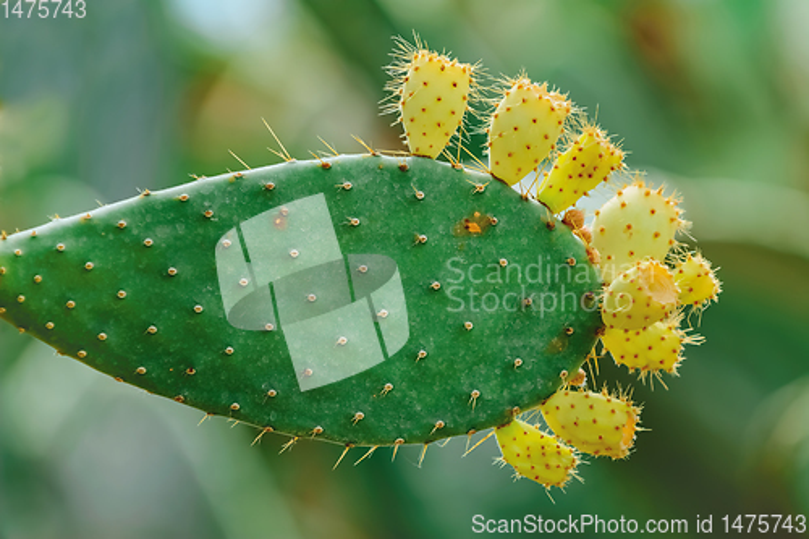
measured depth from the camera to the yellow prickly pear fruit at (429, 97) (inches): 14
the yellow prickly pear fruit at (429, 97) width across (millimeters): 42
